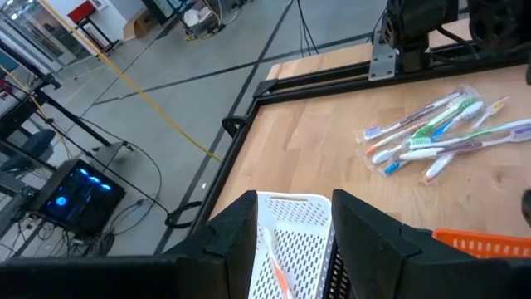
| gripper-frame offset to the white tray at pixel (x=294, y=224) | Right: 3.3 cm, down: 20.4 cm and forward: 27.3 cm. |
| range to the red toothbrush at pixel (x=278, y=274) from gripper tips | 31.7 cm. |
